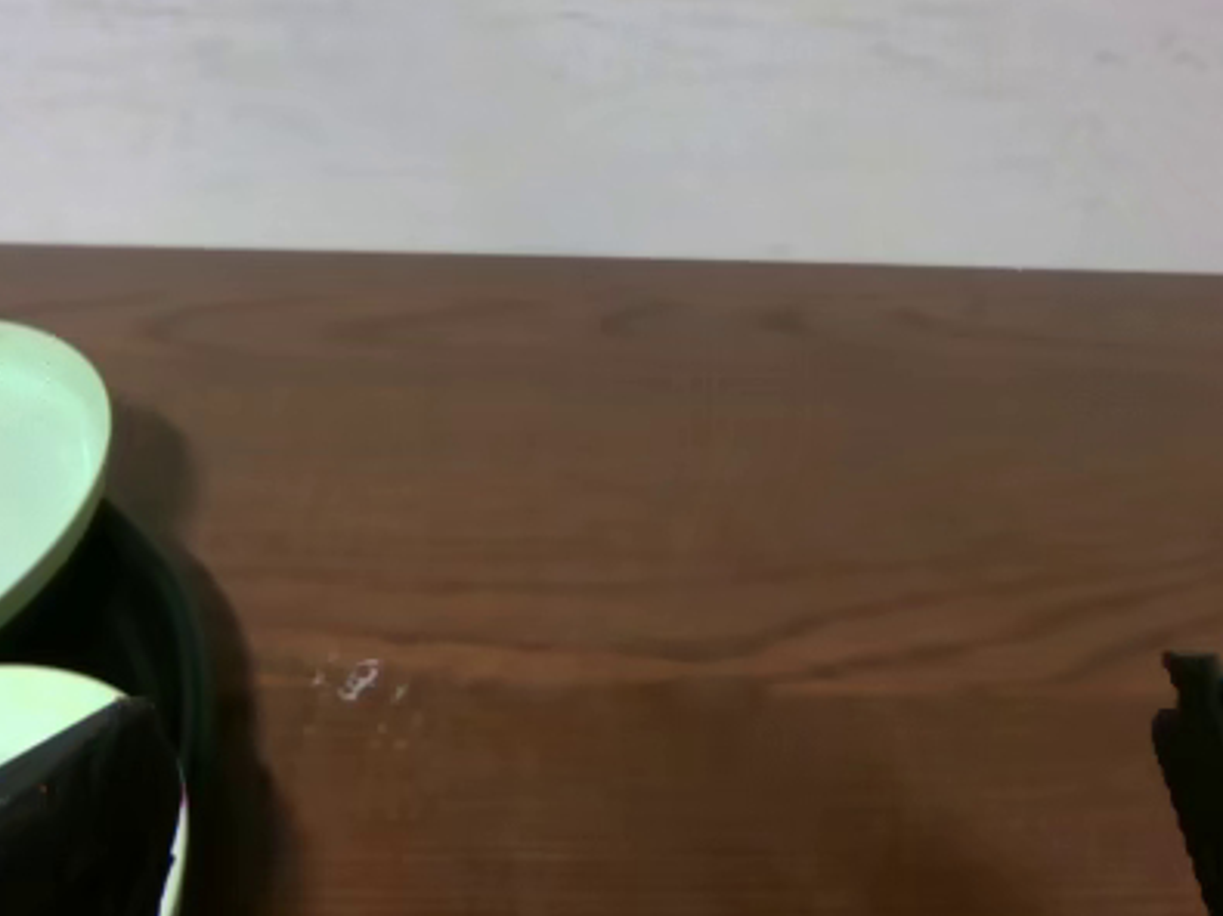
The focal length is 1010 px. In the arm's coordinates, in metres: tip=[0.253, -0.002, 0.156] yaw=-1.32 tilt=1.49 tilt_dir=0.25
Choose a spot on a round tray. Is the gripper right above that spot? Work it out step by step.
Round tray: at (109, 626)
Going straight down, the gripper lands: below the picture
Offset right in the picture ≈ -0.173 m
Offset up in the picture ≈ 0.184 m
Picture right, in the arm's axes = (cos(yaw), sin(yaw)) = (cos(-1.32), sin(-1.32)) = (0.248, -0.969)
Picture up, in the arm's axes = (-sin(yaw), cos(yaw)) = (0.969, 0.248)
Move = offset right · picture right + offset up · picture up = -0.173 · (0.248, -0.969) + 0.184 · (0.969, 0.248) = (0.135, 0.213) m
Goal = tip + move = (0.253, -0.002) + (0.135, 0.213) = (0.388, 0.211) m
Distance to move = √(0.135² + 0.213²) = 0.252 m
Lined up (within 0.02 m)? 0.252 ≥ 0.02, so no
